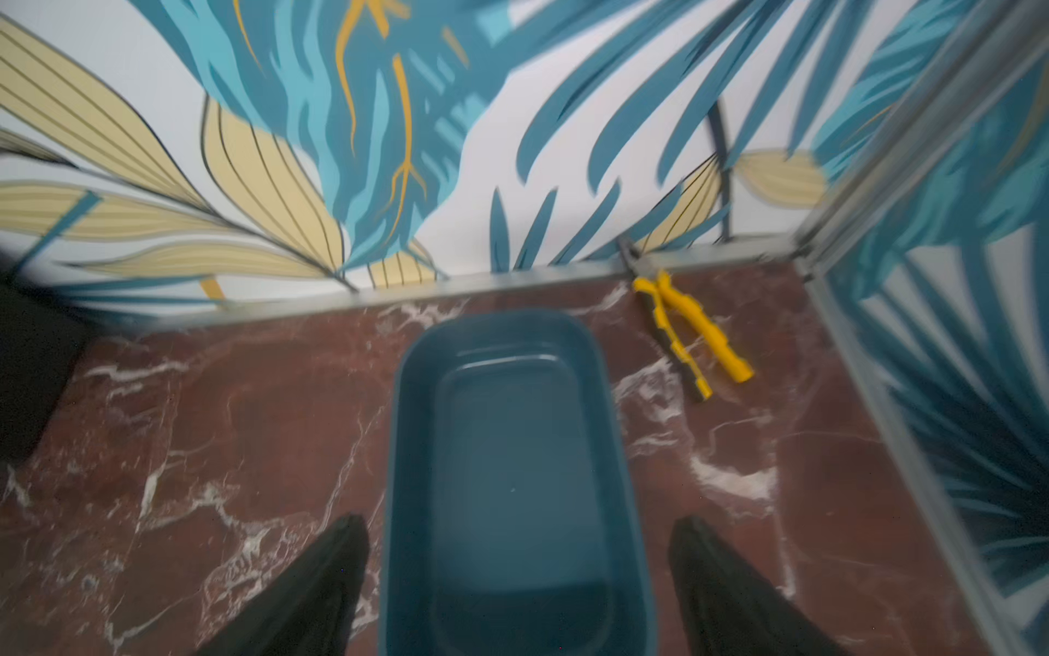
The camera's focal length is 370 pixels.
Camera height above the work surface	0.334m
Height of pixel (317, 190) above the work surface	0.114m
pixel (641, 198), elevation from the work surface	0.059m
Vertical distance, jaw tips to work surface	0.226m
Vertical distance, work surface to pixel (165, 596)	0.000m
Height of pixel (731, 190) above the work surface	0.054m
